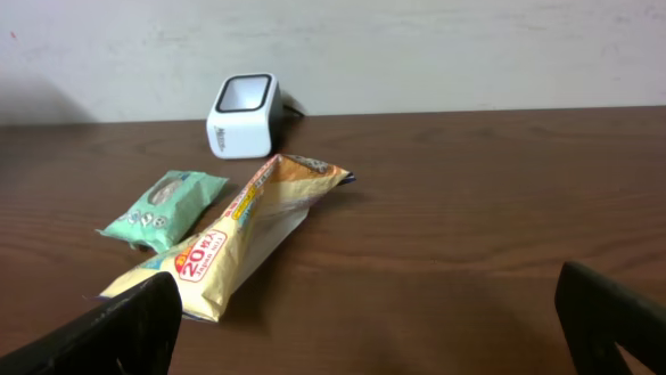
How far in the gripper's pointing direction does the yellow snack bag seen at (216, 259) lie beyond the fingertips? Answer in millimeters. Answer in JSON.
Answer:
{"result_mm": 128}
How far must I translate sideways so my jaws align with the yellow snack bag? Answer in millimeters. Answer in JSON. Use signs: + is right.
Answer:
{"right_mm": -98}
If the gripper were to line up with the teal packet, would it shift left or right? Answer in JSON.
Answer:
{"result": "left"}
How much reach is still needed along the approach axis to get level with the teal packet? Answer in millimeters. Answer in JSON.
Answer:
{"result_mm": 235}
